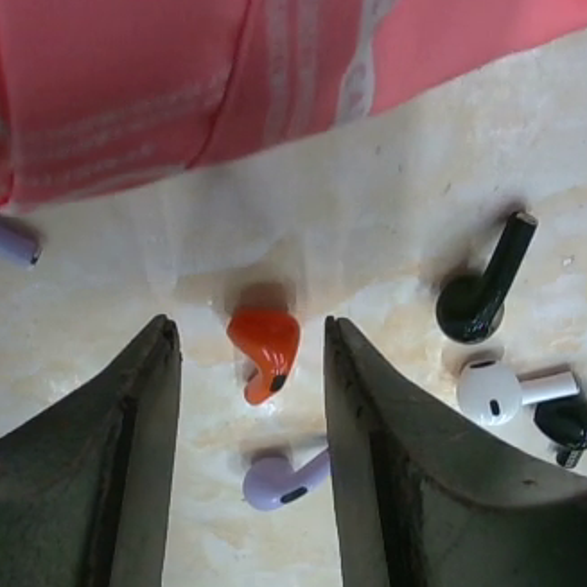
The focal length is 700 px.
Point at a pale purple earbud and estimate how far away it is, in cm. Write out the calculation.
Location: (273, 483)
Edges: (284, 454), (288, 502)
Apparent size = √((288 - 284)² + (502 - 454)²) = 48 px
Real size ≈ 1.3 cm
Distance = focal length × real size / apparent size = 700 × 1.3 / 48 = 19.0 cm
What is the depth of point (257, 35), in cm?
6.0
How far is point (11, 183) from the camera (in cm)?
6.5
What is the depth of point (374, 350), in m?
0.124
